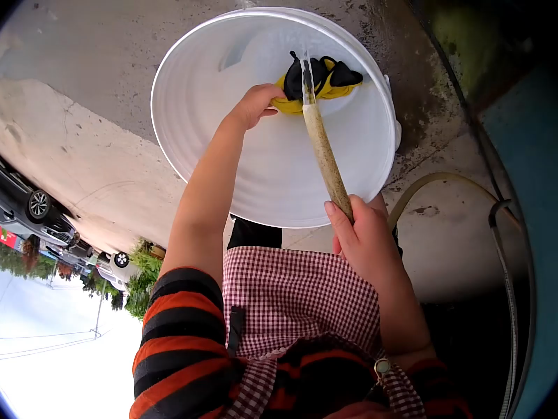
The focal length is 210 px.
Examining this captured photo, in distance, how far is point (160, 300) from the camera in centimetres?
16.2

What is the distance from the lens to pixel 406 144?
524 mm

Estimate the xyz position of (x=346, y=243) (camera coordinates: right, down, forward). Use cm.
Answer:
(7.4, 3.7, 22.4)

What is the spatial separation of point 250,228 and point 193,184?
9.32 inches

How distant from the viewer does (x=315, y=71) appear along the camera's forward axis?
393 mm

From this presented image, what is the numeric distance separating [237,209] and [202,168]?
4.06 inches

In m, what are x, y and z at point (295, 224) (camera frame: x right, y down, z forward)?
(0.025, 0.022, 0.324)

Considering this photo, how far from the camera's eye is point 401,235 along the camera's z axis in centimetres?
94.0

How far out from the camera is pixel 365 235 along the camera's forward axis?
0.697ft

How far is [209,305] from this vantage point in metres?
0.175

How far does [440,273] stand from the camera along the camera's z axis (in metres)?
1.734

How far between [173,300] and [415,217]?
3.074 feet

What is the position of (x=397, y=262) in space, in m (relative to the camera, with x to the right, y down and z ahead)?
(0.130, 0.056, 0.202)

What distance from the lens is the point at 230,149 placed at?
29.4 centimetres

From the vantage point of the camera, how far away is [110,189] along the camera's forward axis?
4.886 feet

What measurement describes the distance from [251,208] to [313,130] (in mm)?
167
